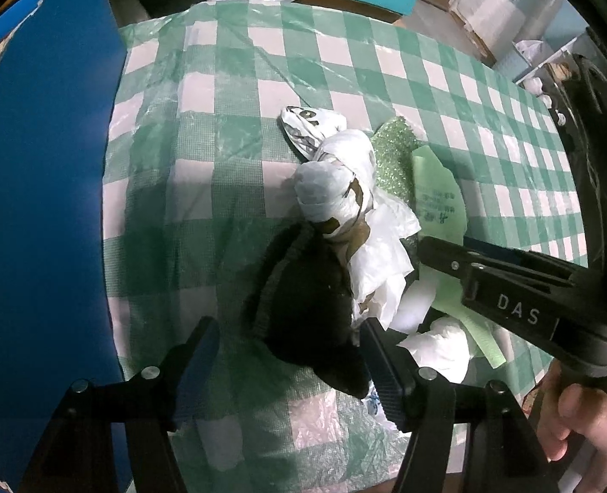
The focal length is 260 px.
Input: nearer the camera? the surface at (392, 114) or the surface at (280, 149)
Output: For the surface at (392, 114) versus the surface at (280, 149), closer to the camera is the surface at (280, 149).
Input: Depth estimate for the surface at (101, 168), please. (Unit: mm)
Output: The z-distance from the camera to the surface at (101, 168) is 124 mm.
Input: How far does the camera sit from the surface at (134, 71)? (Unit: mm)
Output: In camera coordinates, the surface at (134, 71) has a depth of 138 mm.
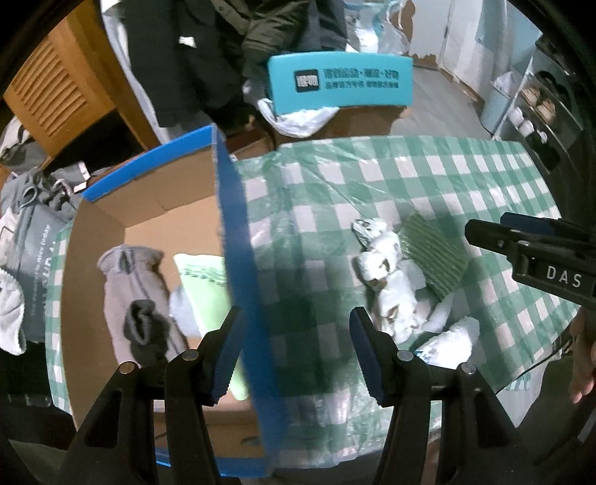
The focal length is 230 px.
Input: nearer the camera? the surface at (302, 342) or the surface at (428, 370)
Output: For the surface at (302, 342) versus the surface at (428, 370), closer to the camera is the surface at (428, 370).
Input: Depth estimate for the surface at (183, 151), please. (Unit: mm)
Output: The z-distance from the camera to the surface at (183, 151) is 218 mm.
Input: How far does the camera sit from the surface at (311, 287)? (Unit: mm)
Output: In camera coordinates, the surface at (311, 287) has a depth of 234 mm.
